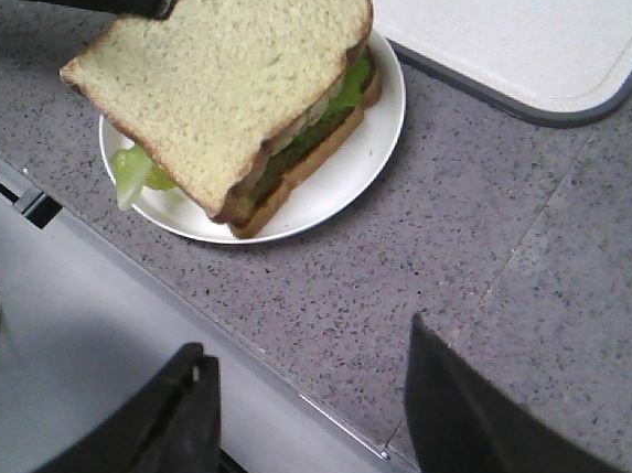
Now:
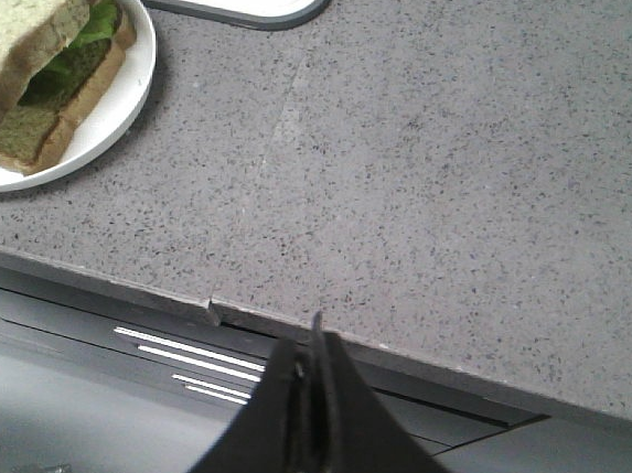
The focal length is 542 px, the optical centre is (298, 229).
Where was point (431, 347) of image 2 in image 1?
out of view
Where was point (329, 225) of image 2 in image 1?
[551, 404]
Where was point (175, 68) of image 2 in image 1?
[413, 144]
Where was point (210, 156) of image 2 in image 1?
[426, 263]
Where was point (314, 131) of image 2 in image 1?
[562, 272]
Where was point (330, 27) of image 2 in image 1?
[614, 138]
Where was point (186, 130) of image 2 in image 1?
[407, 224]
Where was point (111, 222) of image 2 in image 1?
[303, 308]
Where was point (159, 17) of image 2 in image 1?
[410, 75]
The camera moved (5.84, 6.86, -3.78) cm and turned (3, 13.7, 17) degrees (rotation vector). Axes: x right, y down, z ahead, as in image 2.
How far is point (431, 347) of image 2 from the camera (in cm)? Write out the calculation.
Same point in image 1: out of view, so can't triangulate
Depth ≈ 28.0 cm
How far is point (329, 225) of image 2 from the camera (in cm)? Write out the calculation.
Same point in image 1: (551, 404)
Lens distortion: small
With the camera's turn undone = (551, 404) rotated by (-3, -13.7, -17) degrees = (450, 361)
Shift in y = 361 - 225 = 136 px
Pixels from centre = 361 - 229 = 132 px
Depth = (focal length * move down - pixels from centre * move ahead) / shift = (542 * 6.86 - 132 * (-3.78)) / 136 = (3718.12 - (-498.96)) / 136 = 4217.08 / 136 = 31.0 cm
